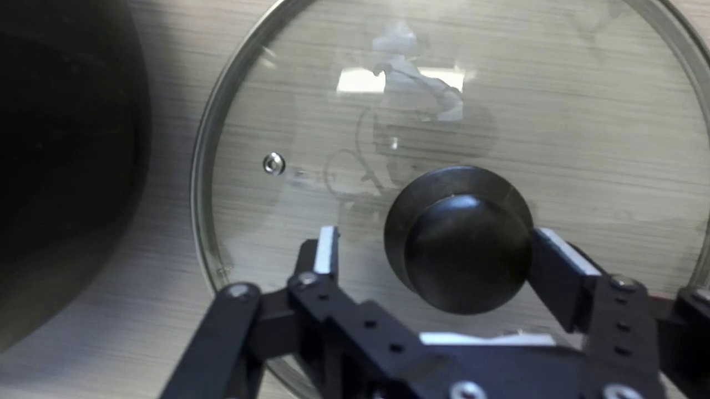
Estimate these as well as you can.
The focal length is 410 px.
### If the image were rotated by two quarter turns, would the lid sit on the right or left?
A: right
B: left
B

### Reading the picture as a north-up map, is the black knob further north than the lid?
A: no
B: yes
A

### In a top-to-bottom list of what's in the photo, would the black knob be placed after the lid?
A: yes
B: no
A

